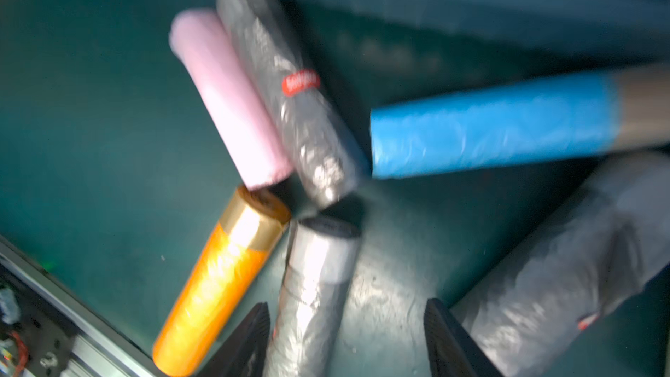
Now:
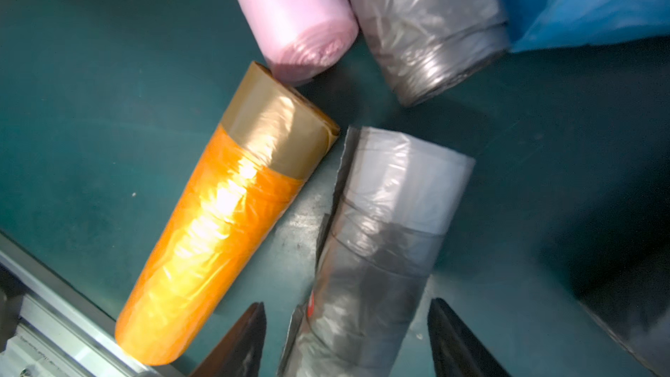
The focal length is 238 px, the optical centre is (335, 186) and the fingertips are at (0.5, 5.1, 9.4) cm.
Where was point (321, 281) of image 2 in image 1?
[279, 313]
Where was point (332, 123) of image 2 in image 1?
[282, 215]
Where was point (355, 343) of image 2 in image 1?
[297, 350]
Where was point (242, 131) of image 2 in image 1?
[232, 229]
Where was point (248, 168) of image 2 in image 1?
[235, 249]
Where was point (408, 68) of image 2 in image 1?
[317, 193]
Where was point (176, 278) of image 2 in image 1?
[193, 316]
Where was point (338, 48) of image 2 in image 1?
[282, 176]
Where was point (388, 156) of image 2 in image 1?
[308, 242]
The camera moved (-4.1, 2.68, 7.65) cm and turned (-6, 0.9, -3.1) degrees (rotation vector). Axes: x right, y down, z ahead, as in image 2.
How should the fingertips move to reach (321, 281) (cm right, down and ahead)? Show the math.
Match in image 1: (279, 313)
Lens distortion: small
With the camera's turn undone = (279, 313) rotated by (6, -0.9, 3.1) degrees = (272, 280)
Parallax in x = 272 − 321 = -49 px
Pixels from centre = 272 − 335 = -63 px
Depth = (focal length × move right − pixels from centre × move ahead) / parallax = (238 × (-4.1) − (-63) × 7.65) / (-49) = (-975.8 − (-481.95)) / (-49) = -493.85 / (-49) = 10.1 cm
Right of the camera ≈ -0.6 cm
Down from the camera ≈ 3.8 cm
From the fingertips = (right, down, depth) − fingertips = (-0.6, 3.8, 10.1) − (0.5, 5.1, 9.4) = (-1.1, -1.3, 0.7) cm
If I closed now, would that point be between the fingertips? maybe
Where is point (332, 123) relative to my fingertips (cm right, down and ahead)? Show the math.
Match in image 1: (282, 215)
Lens distortion: small, but non-square pixels can throw off triangulation
Estimated depth ≈ 10.5 cm
Right of the camera ≈ -0.1 cm
Down from the camera ≈ -2.6 cm
From the fingertips = (right, down, depth) − fingertips = (-0.1, -2.6, 10.5) − (0.5, 5.1, 9.4) = (-0.6, -7.7, 1.1) cm
If I closed now, would that point be between the fingertips? no
